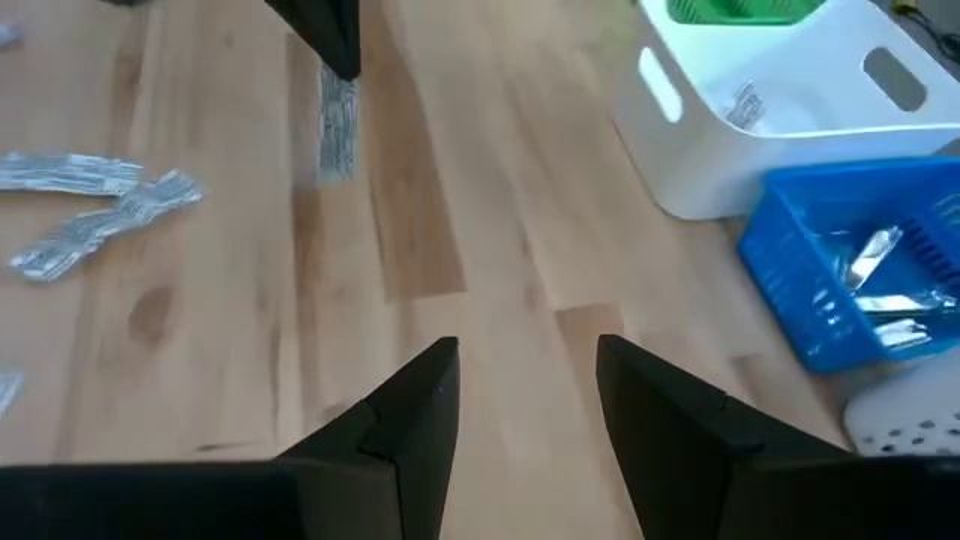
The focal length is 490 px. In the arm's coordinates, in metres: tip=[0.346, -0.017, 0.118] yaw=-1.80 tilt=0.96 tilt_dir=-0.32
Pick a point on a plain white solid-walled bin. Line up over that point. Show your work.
Plain white solid-walled bin: at (692, 186)
Spot straight below the gripper: (477, 473)
Gap right in the picture ≈ 0.124 m
Gap up in the picture ≈ 0.158 m
Picture right, in the arm's axes = (cos(yaw), sin(yaw)) = (cos(-1.80), sin(-1.80)) = (-0.227, -0.974)
Picture up, in the arm's axes = (-sin(yaw), cos(yaw)) = (0.974, -0.227)
Move = gap right × picture right + gap up × picture up = 0.124 × (-0.227, -0.974) + 0.158 × (0.974, -0.227) = (0.126, -0.157) m
New position = tip + move = (0.346, -0.017) + (0.126, -0.157) = (0.472, -0.174) m
Distance to move = √(0.126² + (-0.157)²) = 0.201 m
Already lined up (within 0.02 m)? 0.201 ≥ 0.02, so no
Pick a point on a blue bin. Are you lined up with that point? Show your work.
Blue bin: at (828, 201)
Spot straight below the gripper: (477, 473)
Gap right in the picture ≈ 0.215 m
Gap up in the picture ≈ 0.158 m
Picture right, in the arm's axes = (cos(yaw), sin(yaw)) = (cos(-1.80), sin(-1.80)) = (-0.227, -0.974)
Picture up, in the arm's axes = (-sin(yaw), cos(yaw)) = (0.974, -0.227)
Move = gap right × picture right + gap up × picture up = 0.215 × (-0.227, -0.974) + 0.158 × (0.974, -0.227) = (0.105, -0.245) m
New position = tip + move = (0.346, -0.017) + (0.105, -0.245) = (0.451, -0.262) m
Distance to move = √(0.105² + (-0.245)²) = 0.267 m
Lined up (within 0.02 m)? 0.267 ≥ 0.02, so no
